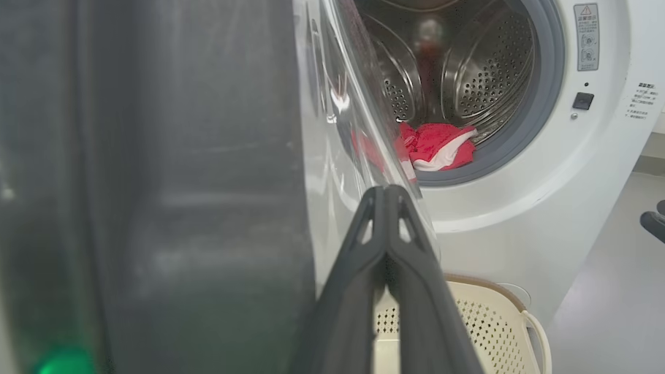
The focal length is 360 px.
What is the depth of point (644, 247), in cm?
97.7
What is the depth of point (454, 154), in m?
0.564
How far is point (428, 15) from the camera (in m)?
0.783
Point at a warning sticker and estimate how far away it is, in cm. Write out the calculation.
Location: (584, 9)
Opposite edges: (585, 4), (589, 70)
Size in the image = √((589 - 585)² + (70 - 4)²) = 66 px
True size ≈ 8.2 cm
Depth = focal length × true size / size in the image = 360 × 8.2 / 66 = 44.7 cm
